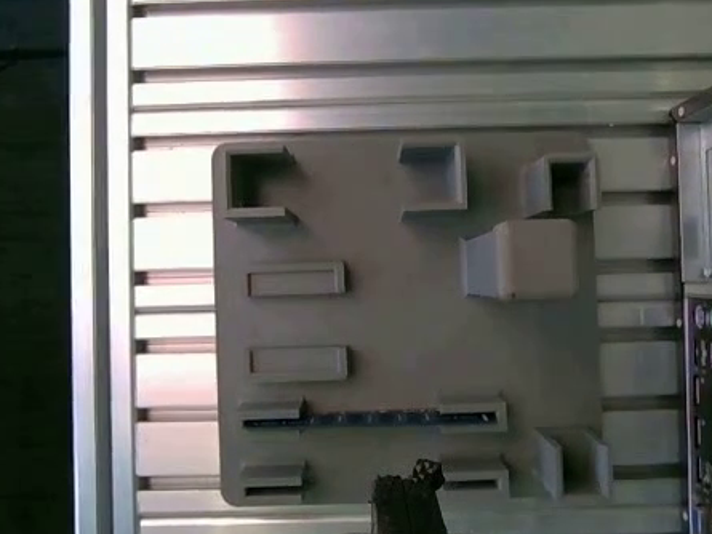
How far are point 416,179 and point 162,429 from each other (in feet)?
0.68

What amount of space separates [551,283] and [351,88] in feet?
0.65

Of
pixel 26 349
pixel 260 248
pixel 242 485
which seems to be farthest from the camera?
pixel 26 349

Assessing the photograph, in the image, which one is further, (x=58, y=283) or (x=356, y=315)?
(x=58, y=283)

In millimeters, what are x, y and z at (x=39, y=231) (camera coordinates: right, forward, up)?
(-589, 1179, 67)

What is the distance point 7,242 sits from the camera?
1183 millimetres

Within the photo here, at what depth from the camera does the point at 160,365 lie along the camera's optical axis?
0.37 meters

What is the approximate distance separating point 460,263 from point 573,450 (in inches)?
4.70

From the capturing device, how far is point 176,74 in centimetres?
37.4

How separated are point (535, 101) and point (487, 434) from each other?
0.19 m

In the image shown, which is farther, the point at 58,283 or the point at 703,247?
the point at 58,283

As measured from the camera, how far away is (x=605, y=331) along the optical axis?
36.7 centimetres

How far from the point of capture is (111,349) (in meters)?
0.37

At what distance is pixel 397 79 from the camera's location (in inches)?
14.48

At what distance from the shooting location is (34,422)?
3.825 ft

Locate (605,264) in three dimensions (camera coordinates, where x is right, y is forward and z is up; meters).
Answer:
(0.145, 0.367, 0.001)

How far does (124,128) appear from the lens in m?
0.37

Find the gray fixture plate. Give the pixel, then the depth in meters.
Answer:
(381,314), 0.361 meters
